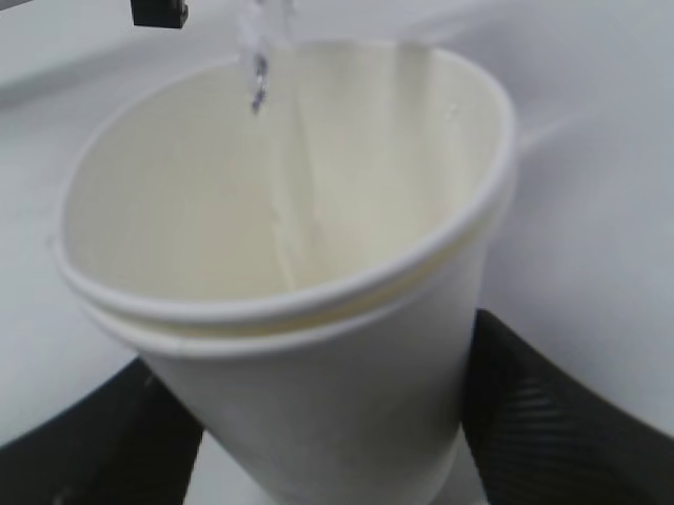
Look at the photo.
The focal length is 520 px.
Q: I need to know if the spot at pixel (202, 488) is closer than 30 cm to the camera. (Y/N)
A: Y
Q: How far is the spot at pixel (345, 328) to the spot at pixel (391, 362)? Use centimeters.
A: 1.4
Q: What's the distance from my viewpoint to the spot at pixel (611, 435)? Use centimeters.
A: 7.2
